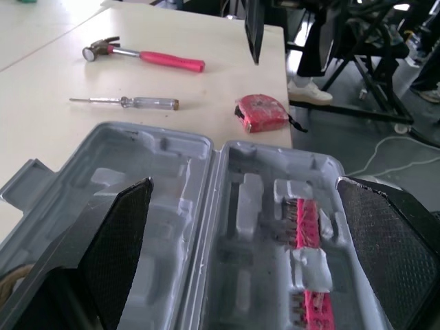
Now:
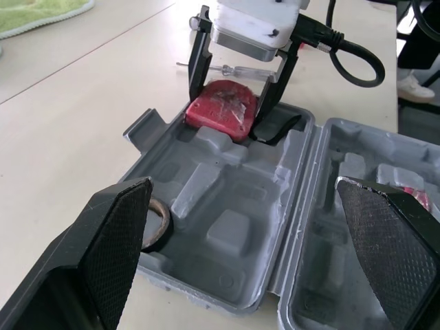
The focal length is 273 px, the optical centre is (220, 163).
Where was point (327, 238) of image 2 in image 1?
[234, 263]
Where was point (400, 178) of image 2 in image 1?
[293, 190]
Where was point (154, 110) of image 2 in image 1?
[36, 160]
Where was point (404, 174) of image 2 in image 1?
[296, 186]
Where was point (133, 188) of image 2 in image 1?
on the gripper
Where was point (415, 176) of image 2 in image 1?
[305, 186]
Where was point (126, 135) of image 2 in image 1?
[0, 195]
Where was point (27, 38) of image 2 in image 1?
out of view
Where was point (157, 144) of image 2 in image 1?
[44, 197]
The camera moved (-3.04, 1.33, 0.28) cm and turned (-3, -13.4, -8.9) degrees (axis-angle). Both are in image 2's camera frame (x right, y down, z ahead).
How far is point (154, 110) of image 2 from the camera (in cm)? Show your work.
In image 1: (36, 160)
Lens distortion: small
With the camera's turn undone = (36, 160) rotated by (3, 13.4, 8.9) degrees = (120, 126)
Disparity in x = 120 - 154 = -34 px
Pixels from centre = 120 - 220 = -100 px
Depth = (focal length * move right - pixels from centre * move ahead) / disparity = (273 * (-3.04) - (-100) * 0.28) / (-34) = (-829.92 - (-28)) / (-34) = -801.92 / (-34) = 23.6 cm
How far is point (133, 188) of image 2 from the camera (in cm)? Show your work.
In image 1: it moves with the camera, so can't triangulate
Depth by eye ~ 8.4 cm
